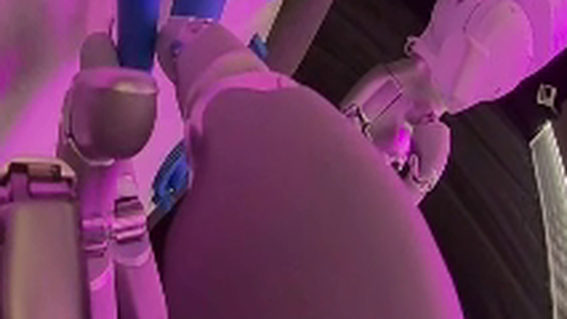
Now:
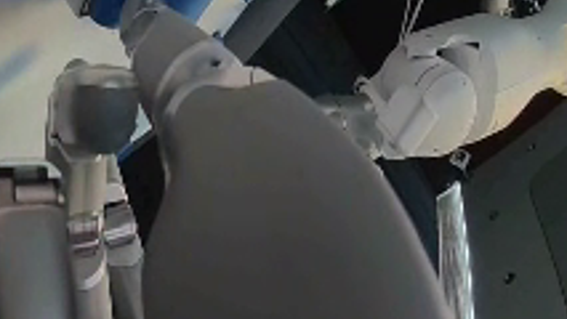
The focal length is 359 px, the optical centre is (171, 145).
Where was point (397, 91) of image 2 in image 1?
[446, 41]
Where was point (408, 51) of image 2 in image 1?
out of view
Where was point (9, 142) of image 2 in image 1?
hidden
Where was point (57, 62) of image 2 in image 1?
hidden
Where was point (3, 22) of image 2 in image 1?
[47, 77]
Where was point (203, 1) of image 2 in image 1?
[215, 14]
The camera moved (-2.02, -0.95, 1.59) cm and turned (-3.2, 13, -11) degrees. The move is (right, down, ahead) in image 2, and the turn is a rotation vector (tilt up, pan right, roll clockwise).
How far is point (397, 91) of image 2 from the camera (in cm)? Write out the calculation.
Same point in image 1: (446, 41)
Lens distortion: too large to triangulate
Estimated depth ~ 31.5 cm
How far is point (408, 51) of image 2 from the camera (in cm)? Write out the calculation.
Same point in image 1: out of view, so can't triangulate
Estimated depth ~ 33.8 cm
